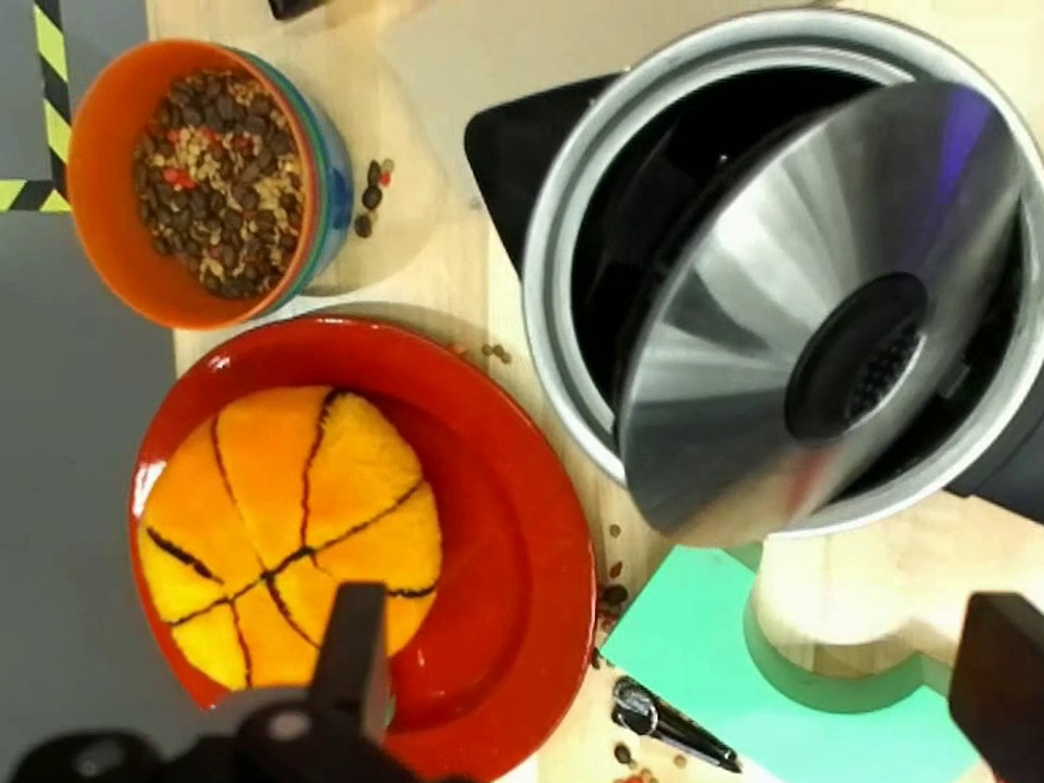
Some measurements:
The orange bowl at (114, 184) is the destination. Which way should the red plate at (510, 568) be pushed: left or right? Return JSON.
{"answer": "left"}
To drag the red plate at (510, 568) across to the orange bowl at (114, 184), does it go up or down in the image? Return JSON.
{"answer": "up"}
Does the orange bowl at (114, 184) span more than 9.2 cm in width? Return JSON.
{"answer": true}
